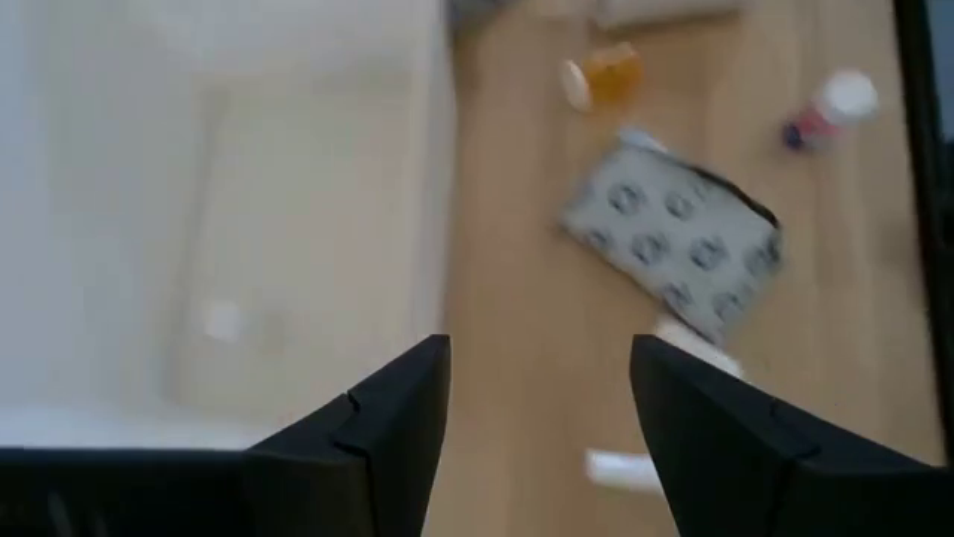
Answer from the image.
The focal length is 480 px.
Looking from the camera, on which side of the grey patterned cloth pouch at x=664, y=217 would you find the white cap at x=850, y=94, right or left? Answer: right
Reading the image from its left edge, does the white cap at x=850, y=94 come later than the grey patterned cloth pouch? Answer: yes
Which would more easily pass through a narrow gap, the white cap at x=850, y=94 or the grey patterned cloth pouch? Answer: the white cap
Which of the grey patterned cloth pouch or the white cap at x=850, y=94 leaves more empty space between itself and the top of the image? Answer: the grey patterned cloth pouch
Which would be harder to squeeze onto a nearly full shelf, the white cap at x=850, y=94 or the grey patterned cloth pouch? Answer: the grey patterned cloth pouch
